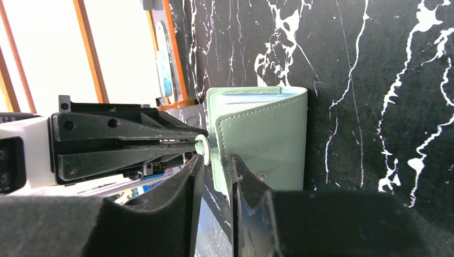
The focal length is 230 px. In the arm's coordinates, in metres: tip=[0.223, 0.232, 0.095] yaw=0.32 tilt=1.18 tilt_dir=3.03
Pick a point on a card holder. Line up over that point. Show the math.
Card holder: pixel (257, 114)
Going straight down, the gripper lands at: (270, 143)
Gap right in the picture ≈ -0.007 m
Gap up in the picture ≈ 0.021 m
Picture right, in the arm's axes = (cos(yaw), sin(yaw)) = (cos(0.32), sin(0.32)) = (0.949, 0.315)
Picture up, in the arm's axes = (-sin(yaw), cos(yaw)) = (-0.315, 0.949)
Move = gap right × picture right + gap up × picture up = -0.007 × (0.949, 0.315) + 0.021 × (-0.315, 0.949) = (-0.013, 0.018) m
Target = tip + move = (0.223, 0.232) + (-0.013, 0.018) = (0.210, 0.250) m
Distance to move = √((-0.013)² + 0.018²) = 0.022 m
Already lined up (within 0.02 m)? 0.022 ≥ 0.02, so no
